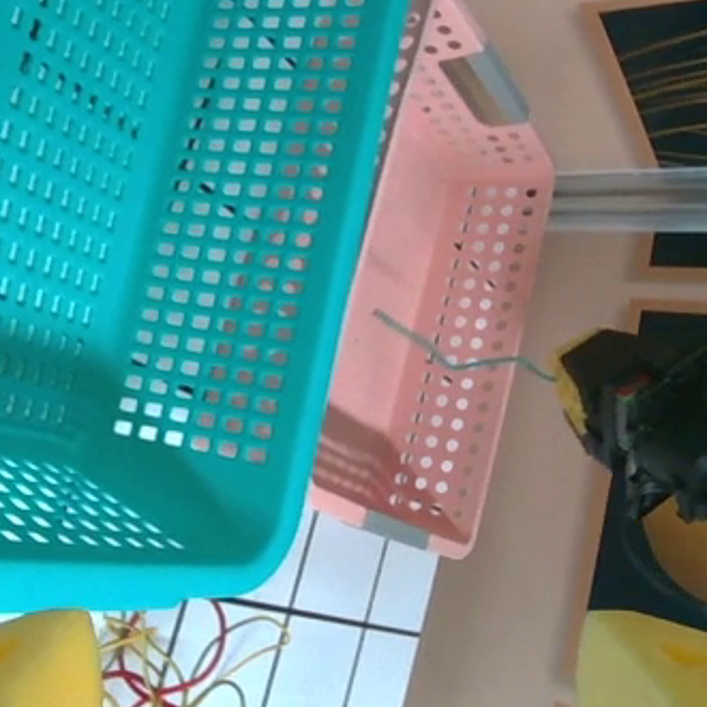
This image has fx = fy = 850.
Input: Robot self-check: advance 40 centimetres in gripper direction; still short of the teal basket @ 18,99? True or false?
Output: False.
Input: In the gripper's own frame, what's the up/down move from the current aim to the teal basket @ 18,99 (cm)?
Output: Move 0.7 centimetres up.
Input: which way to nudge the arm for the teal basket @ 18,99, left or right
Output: That's left.
